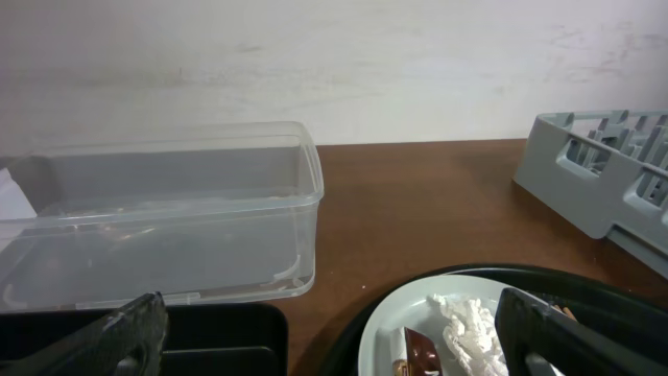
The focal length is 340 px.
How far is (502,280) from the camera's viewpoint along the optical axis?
321 millimetres

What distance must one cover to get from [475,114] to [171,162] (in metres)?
0.524

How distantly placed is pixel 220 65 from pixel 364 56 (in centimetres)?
23.0

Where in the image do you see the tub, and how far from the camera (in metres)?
[157, 226], 0.261 metres

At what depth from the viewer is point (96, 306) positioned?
293mm

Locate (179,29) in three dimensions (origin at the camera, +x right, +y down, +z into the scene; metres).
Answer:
(-0.230, -0.234, 0.495)

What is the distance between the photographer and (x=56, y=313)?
0.245 metres

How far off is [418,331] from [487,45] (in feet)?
1.671

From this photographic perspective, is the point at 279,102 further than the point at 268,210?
Yes

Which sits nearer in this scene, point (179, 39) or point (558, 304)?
point (558, 304)

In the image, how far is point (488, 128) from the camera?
65.3 cm

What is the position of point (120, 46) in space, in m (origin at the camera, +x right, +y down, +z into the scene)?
(-0.316, -0.209, 0.493)

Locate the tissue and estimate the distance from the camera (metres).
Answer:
[466, 329], 0.270 metres

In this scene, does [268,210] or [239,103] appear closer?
[268,210]

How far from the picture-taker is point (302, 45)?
1.748ft

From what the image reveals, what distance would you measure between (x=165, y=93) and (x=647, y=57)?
0.868 m

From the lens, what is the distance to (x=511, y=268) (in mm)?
322

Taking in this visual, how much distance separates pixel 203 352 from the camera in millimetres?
262

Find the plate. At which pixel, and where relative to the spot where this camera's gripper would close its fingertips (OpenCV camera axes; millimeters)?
(419, 324), offset (71, 79, 186)

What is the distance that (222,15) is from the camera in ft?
1.625
